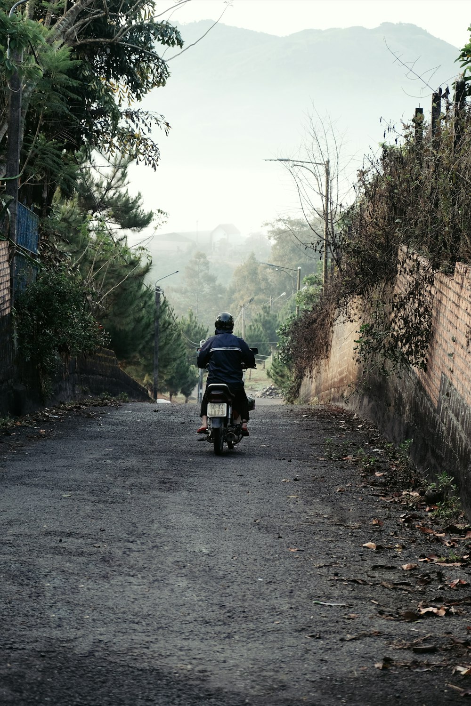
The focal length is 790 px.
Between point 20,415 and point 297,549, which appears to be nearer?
point 297,549

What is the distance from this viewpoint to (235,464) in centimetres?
982

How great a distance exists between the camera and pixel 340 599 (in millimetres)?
4734

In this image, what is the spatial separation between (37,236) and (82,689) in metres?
15.0

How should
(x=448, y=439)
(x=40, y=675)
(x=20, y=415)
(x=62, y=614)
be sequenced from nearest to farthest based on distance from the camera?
(x=40, y=675)
(x=62, y=614)
(x=448, y=439)
(x=20, y=415)

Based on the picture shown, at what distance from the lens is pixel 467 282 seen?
7.45m

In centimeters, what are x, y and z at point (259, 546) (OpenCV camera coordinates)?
(18, 143, 586)

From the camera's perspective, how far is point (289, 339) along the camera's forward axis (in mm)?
37562

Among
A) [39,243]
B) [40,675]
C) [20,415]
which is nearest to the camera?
[40,675]

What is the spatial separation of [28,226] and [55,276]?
6.13ft

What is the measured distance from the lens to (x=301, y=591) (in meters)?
4.85

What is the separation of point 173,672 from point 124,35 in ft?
66.1

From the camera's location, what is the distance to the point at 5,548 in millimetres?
5340

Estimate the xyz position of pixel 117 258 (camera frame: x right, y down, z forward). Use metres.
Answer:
(-4.67, -3.72, 31.17)

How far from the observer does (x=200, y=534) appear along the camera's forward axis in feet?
20.0

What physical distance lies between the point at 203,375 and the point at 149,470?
68867 millimetres

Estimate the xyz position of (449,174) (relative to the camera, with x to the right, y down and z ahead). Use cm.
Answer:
(250, -209, 924)

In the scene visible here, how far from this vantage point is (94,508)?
680 centimetres

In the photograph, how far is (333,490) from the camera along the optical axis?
8.24 metres

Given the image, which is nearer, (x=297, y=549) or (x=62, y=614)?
(x=62, y=614)

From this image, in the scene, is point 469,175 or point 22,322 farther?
point 22,322

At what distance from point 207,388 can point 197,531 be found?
4627 millimetres

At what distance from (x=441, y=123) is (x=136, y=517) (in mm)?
7220
